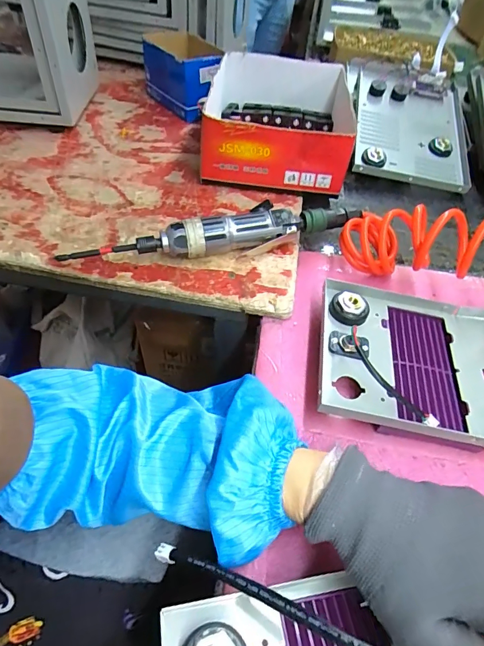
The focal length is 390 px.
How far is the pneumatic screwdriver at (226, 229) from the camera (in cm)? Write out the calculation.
Edge pixels: (55, 258), (360, 212)
Actual span across the view ~ 35.2 cm
Span in the image = sqrt((360 - 55)**2 + (258 - 212)**2) = 308 px
Distance from the camera = focal length * actual span / span in the image = 390 * 35.2 / 308 = 44.6 cm
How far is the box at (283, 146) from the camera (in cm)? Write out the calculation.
Edge pixels: (200, 126), (357, 125)
Actual span across the view ~ 24.1 cm
Span in the image = sqrt((357 - 200)**2 + (126 - 125)**2) = 157 px
Distance from the camera = focal length * actual span / span in the image = 390 * 24.1 / 157 = 59.9 cm
